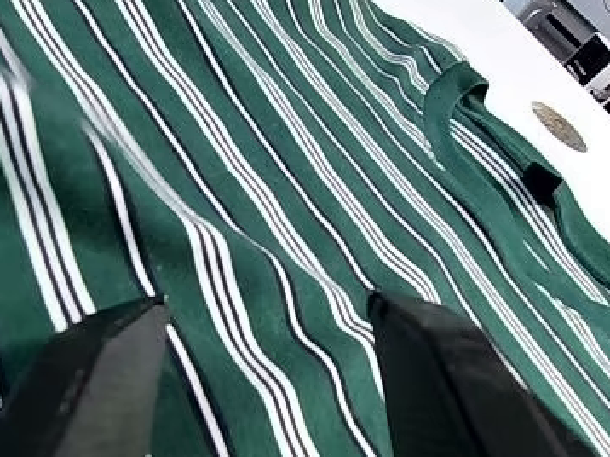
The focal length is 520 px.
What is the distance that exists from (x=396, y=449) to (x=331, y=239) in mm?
115

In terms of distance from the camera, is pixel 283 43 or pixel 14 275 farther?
pixel 283 43

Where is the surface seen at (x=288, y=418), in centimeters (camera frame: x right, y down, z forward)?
(-0.4, 4.9, 13.1)

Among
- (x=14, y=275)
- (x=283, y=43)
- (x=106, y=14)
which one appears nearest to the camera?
(x=14, y=275)

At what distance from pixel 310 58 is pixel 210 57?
72mm

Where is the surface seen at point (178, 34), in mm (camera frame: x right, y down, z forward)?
(-51, -78, 209)

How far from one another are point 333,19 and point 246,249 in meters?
0.205

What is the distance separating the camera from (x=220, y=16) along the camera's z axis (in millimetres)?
240

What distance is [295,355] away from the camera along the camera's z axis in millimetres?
143

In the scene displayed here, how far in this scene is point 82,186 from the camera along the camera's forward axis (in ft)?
0.424

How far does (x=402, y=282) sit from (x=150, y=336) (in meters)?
0.128

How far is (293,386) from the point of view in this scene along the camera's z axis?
137 mm

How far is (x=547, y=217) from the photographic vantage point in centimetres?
29.3

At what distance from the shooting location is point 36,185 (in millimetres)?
122

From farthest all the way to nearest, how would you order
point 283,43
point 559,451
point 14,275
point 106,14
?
point 283,43, point 106,14, point 14,275, point 559,451

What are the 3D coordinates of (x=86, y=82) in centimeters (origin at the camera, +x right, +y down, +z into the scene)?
(-7.0, -4.6, 16.5)

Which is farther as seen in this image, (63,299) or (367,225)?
(367,225)

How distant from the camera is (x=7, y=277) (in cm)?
10.9

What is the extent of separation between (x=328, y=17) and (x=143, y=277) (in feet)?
0.751

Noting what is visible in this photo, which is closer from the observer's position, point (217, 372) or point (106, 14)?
point (217, 372)

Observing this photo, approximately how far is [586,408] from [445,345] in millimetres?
186

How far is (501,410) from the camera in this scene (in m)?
0.063

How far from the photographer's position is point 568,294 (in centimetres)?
26.3
